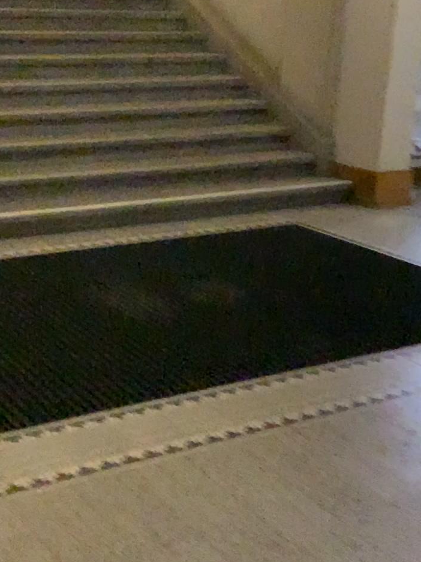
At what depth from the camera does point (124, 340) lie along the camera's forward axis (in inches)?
157

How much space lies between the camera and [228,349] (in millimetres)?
3955

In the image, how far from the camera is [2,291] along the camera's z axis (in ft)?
14.9

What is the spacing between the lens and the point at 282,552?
2.57 m

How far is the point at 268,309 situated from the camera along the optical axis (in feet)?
14.6

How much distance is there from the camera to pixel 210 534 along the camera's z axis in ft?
8.64

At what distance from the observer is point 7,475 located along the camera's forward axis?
286 cm

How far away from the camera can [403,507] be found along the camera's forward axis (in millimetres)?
2841

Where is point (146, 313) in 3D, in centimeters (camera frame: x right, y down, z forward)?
(-29, 15, 433)

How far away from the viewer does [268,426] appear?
10.9 feet
